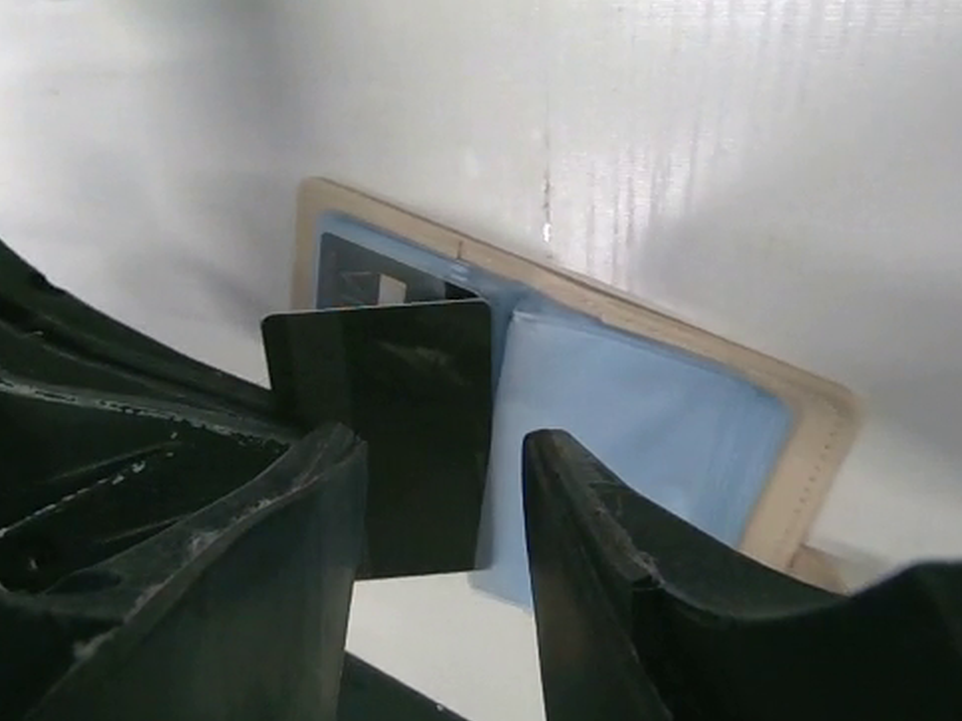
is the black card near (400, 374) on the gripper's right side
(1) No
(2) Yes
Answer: (1)
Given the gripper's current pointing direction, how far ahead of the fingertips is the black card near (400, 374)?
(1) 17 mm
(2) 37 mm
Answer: (2)
